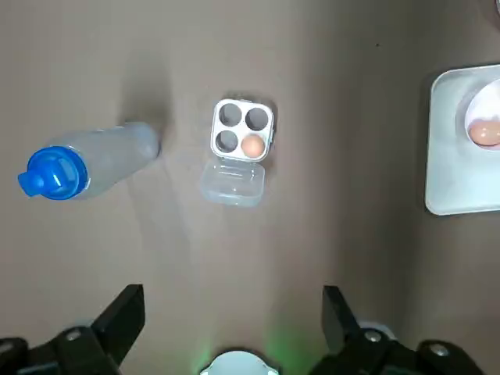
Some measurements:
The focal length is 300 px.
How far is the bottle at (x=80, y=164) displaced sideways from the gripper fingers? -> Left by 19.7 centimeters.
Looking at this photo, what's the depth of the egg box at (x=233, y=177)? -> Approx. 52.8 centimeters.
Does the egg box at (x=233, y=177) lie left or right of the jaws? -> Left.
How far forward until the jaws are level with the bottle at (x=80, y=164)? -> Approx. 20.6 centimeters.
